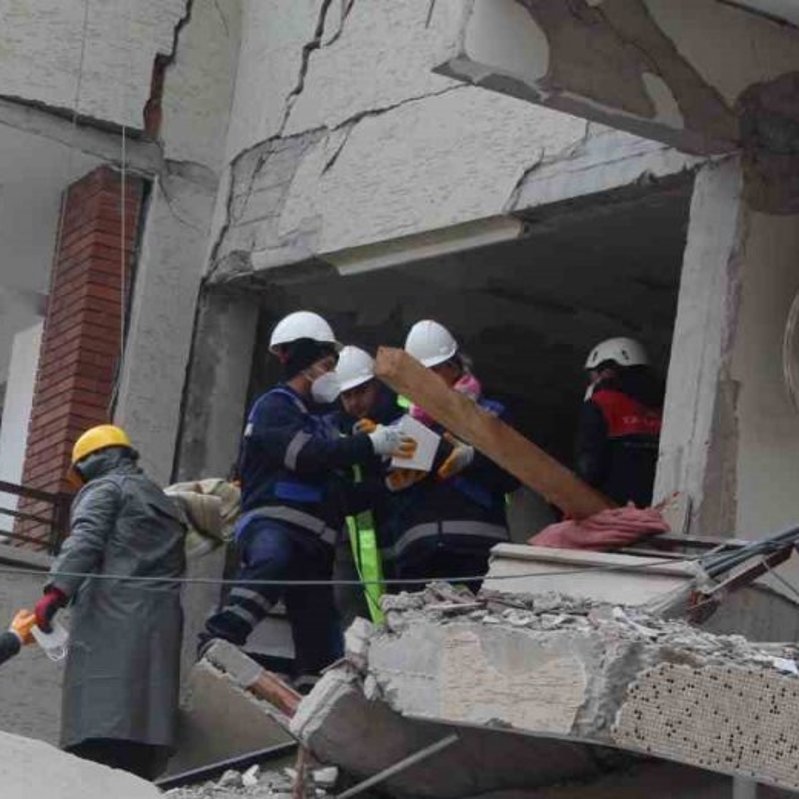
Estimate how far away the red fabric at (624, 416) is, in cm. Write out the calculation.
Endpoints: (598, 412), (660, 412)
Real size ≈ 24.0 cm
Apparent size = 660 - 598 = 62 px
Focal length ≈ 2780 px
Depth = focal length × real size / apparent size = 2780 × 24.0 / 62 = 1076.1 cm
